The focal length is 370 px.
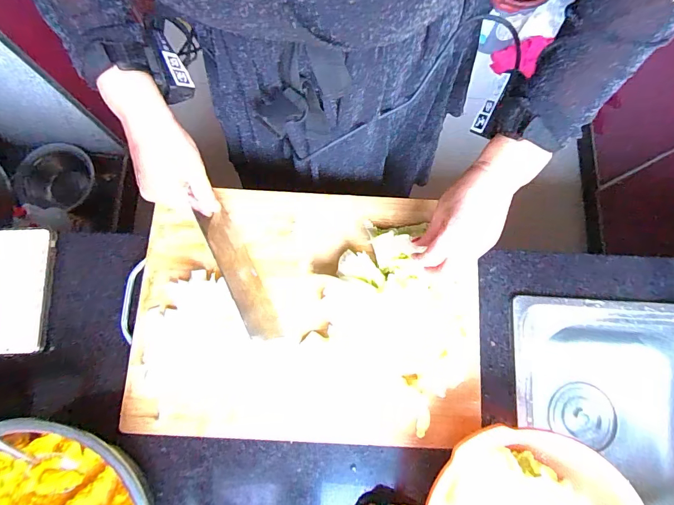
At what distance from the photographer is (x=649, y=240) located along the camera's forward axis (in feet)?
3.349

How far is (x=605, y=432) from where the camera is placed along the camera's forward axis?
0.566m

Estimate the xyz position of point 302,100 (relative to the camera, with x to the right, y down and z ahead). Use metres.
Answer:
(-0.034, -0.150, 0.365)

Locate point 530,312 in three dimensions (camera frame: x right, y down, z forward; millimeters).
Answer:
(251, 78, 480)

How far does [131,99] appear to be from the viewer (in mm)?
338

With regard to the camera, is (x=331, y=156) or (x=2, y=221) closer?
(x=331, y=156)

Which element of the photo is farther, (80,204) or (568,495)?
(80,204)

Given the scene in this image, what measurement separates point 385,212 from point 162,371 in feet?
1.104

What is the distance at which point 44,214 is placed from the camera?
2.986 feet

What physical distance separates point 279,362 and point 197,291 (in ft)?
0.437

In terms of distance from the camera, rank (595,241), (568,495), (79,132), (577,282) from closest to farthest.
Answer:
(568,495) → (577,282) → (79,132) → (595,241)

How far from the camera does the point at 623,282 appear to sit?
489 mm

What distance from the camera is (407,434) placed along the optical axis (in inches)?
17.06

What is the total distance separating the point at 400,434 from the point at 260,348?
19.3 centimetres

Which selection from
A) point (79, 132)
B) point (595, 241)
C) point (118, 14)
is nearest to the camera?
point (118, 14)

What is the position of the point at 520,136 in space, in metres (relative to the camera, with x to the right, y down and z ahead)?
(0.170, -0.108, 0.344)

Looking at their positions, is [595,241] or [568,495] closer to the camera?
[568,495]

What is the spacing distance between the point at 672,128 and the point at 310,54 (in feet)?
3.699

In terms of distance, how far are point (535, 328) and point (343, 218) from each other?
0.945 feet

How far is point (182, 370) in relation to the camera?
0.441 m

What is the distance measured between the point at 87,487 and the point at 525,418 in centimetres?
50.5

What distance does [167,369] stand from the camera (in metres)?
0.440

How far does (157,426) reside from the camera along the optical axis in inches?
16.59
